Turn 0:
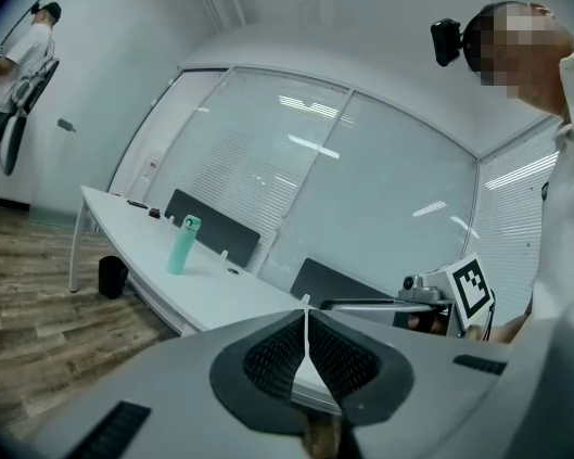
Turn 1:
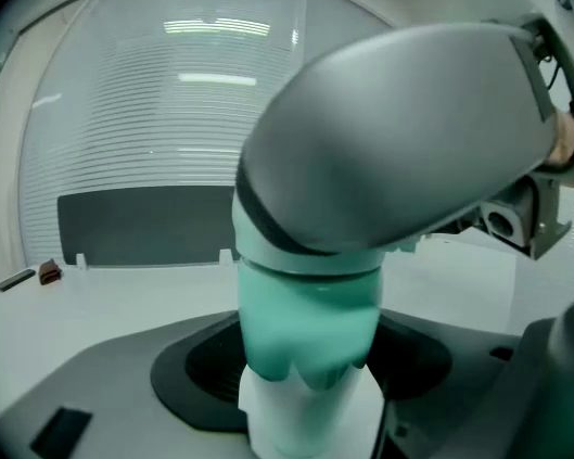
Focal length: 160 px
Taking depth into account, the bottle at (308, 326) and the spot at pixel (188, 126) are 64 centimeters apart.
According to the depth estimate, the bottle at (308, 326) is 4 centimeters from the camera.
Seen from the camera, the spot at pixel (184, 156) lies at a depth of 46 centimeters.
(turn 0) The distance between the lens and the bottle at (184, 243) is 55 centimeters.
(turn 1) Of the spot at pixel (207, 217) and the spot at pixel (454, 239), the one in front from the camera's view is the spot at pixel (207, 217).
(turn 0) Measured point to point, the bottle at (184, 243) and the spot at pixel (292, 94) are 140 centimeters apart.
